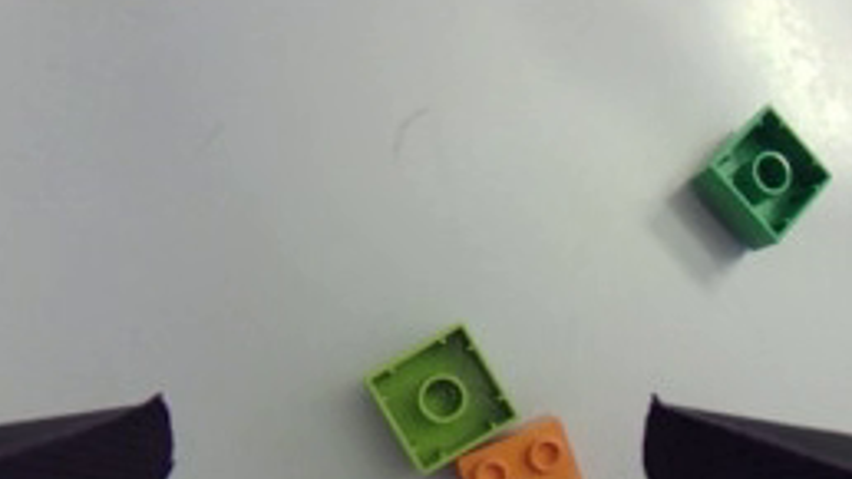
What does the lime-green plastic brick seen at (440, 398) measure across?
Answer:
1.2 inches
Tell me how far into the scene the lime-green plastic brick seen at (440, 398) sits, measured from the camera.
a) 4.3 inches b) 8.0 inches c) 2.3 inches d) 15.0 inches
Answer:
b
